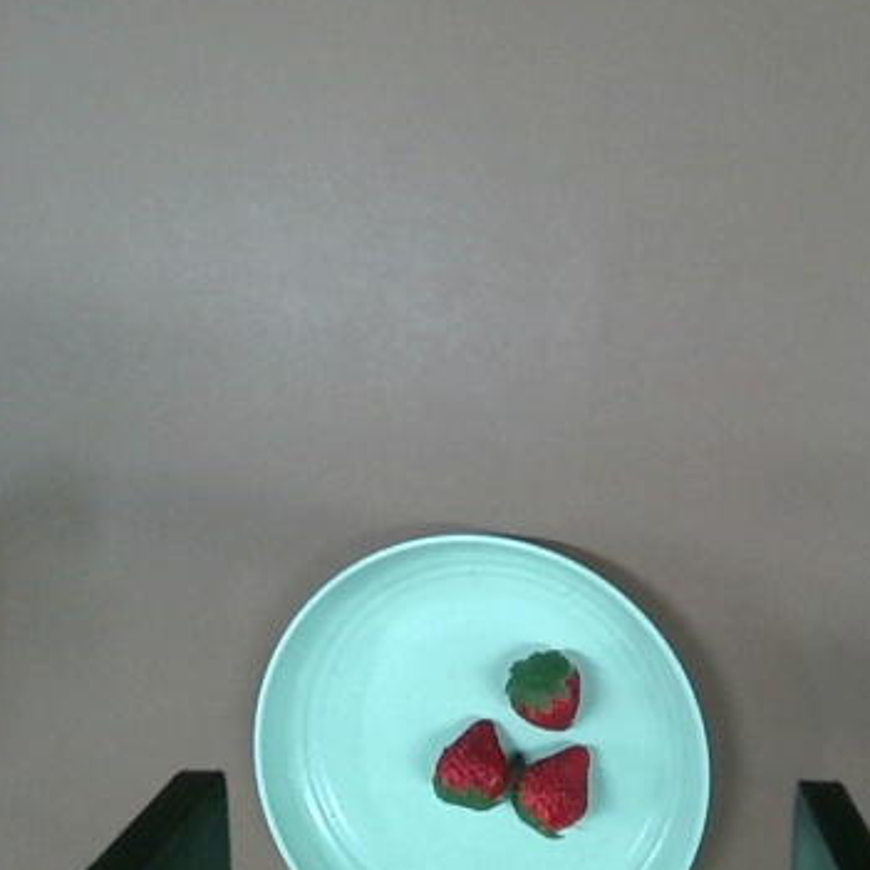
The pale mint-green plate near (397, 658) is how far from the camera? Looks like 43.1 cm.
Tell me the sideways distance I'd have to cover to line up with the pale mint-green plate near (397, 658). 6.9 cm to the left, approximately.
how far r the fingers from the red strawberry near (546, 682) Roughly 23.7 cm.
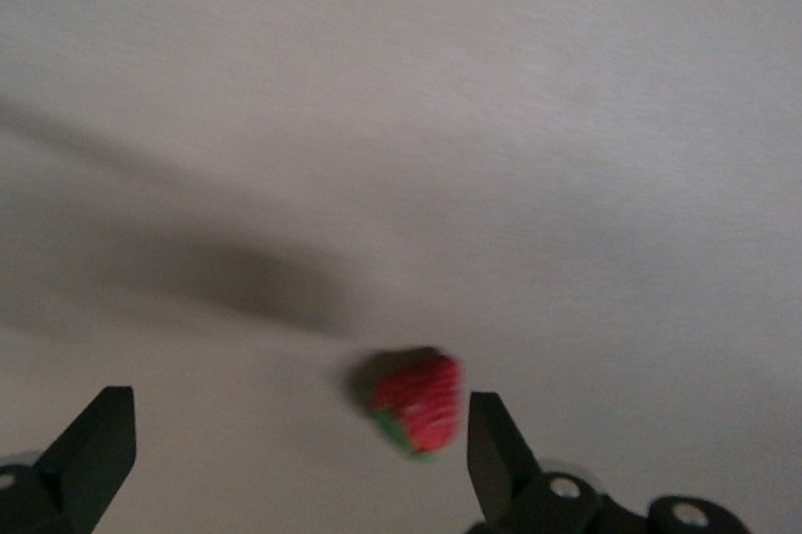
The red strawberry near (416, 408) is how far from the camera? Looks like 20.4 cm.
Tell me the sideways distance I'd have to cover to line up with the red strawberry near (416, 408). 3.8 cm to the right, approximately.
